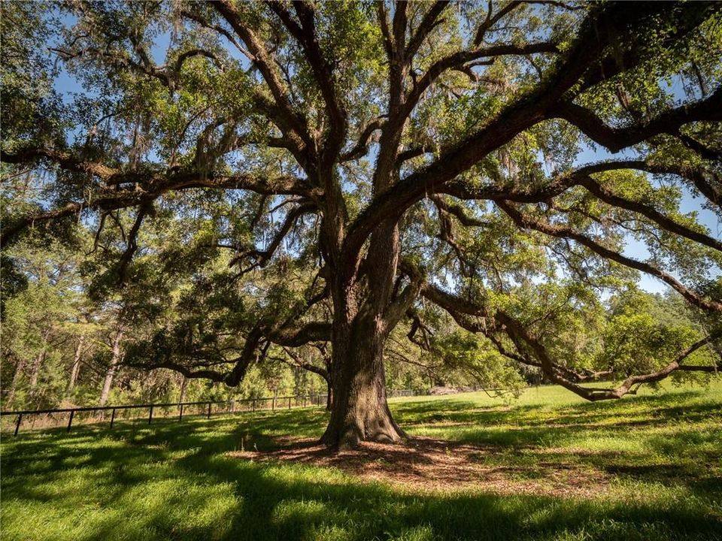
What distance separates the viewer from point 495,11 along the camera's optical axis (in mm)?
9484

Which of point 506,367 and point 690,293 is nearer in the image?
point 690,293

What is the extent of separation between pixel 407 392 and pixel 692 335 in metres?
53.8

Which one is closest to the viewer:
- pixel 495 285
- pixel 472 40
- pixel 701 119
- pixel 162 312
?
pixel 701 119

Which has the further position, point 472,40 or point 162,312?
point 162,312

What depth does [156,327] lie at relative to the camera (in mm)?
17062

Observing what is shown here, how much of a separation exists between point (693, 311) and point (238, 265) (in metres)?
13.0

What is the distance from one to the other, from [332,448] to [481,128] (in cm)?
663

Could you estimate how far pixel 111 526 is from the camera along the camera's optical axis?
357 centimetres

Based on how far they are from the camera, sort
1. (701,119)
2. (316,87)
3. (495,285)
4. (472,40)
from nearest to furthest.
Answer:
(701,119) → (316,87) → (472,40) → (495,285)

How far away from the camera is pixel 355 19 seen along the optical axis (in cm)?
669

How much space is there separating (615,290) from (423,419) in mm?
8304

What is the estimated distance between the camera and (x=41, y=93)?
6.83 metres

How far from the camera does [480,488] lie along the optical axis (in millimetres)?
4625

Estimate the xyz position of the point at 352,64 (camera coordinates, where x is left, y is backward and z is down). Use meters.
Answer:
(0.18, -7.23, -4.30)

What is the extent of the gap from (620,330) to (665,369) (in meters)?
1.62

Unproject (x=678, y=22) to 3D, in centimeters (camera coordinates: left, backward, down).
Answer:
(-316, -346, -247)

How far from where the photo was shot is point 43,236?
8109 millimetres

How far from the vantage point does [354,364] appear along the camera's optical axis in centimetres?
786

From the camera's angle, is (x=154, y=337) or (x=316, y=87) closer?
(x=316, y=87)

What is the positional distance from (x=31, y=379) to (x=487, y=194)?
144ft

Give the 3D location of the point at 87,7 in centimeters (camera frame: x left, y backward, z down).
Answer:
(520, -661, -501)

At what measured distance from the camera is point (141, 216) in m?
8.70
